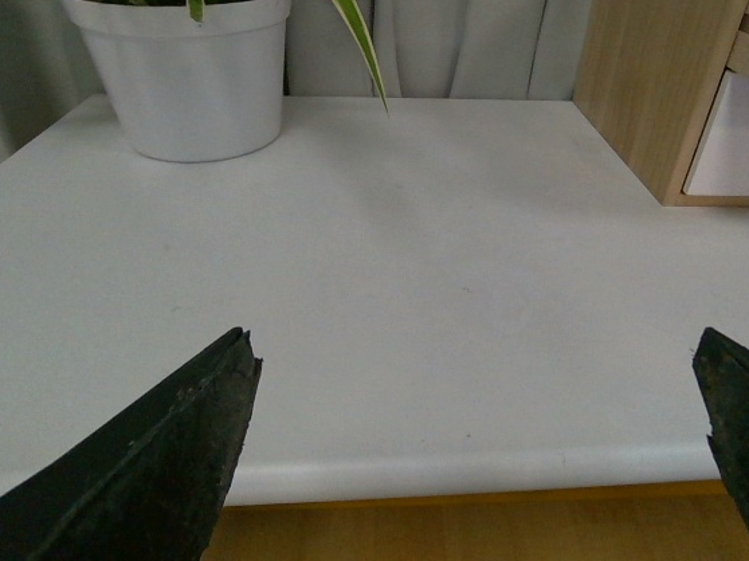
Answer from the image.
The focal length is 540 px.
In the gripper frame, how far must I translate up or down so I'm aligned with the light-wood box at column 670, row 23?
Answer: 9 mm up
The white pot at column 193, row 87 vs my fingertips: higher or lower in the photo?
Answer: higher
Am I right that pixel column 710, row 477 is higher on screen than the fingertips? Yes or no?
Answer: no
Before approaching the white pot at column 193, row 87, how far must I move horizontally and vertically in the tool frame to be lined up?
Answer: 188 mm to the left, 36 mm down
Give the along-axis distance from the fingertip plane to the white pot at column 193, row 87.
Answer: 350 mm
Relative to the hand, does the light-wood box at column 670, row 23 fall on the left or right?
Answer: right
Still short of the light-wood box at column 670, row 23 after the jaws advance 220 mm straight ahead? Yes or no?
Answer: yes
